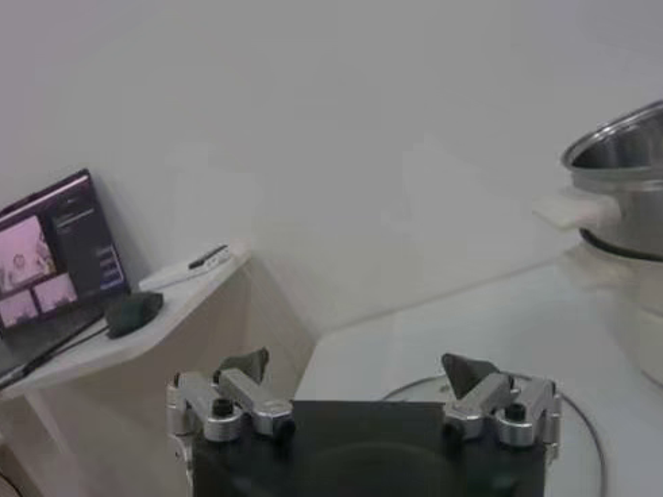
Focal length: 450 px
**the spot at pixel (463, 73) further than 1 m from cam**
Nope

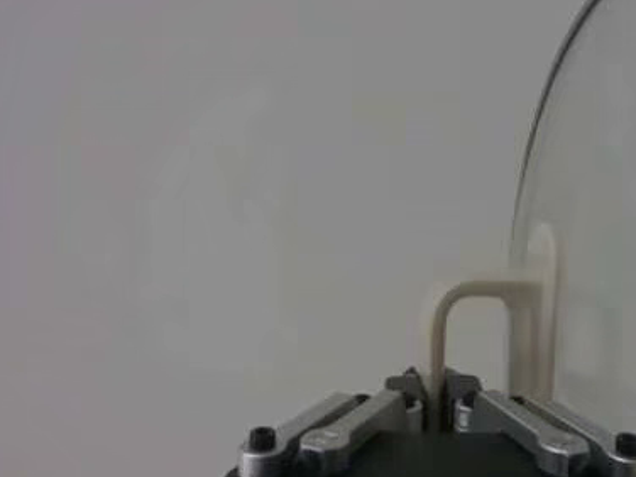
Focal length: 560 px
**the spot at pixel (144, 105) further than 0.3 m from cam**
Yep

